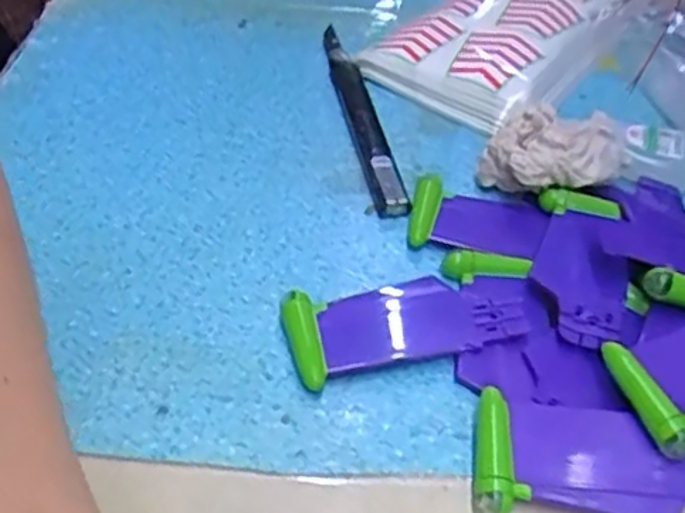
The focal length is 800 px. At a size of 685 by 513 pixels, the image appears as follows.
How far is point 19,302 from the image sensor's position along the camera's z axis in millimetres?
258

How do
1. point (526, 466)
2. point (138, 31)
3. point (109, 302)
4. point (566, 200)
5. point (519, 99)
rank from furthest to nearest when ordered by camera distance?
1. point (138, 31)
2. point (519, 99)
3. point (566, 200)
4. point (109, 302)
5. point (526, 466)

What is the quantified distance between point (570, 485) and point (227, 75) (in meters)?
0.271

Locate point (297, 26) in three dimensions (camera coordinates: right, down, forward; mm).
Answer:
(-27, -137, 471)

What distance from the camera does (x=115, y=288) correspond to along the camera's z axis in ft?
1.051

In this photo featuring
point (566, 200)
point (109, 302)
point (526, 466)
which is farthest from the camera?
point (566, 200)

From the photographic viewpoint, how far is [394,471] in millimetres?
276

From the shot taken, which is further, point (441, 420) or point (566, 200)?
point (566, 200)

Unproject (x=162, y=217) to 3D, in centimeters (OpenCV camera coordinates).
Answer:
(-7.9, -1.7, 34.9)

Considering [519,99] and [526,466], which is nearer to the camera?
[526,466]

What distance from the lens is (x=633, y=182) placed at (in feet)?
1.253

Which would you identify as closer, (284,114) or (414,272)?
(414,272)

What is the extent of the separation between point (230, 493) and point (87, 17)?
0.313 meters

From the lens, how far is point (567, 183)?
35.7 cm

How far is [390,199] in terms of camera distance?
1.193 ft

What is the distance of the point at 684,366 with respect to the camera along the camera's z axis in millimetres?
285

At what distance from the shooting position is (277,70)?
1.425ft

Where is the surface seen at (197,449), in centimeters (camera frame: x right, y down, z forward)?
(-5.0, 6.6, 27.5)

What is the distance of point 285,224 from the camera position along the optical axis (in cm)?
35.4

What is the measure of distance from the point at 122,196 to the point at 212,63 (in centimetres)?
11.2

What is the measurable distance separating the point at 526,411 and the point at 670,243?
0.098 meters

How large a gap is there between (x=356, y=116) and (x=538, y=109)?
0.297 feet

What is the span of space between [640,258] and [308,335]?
0.133m
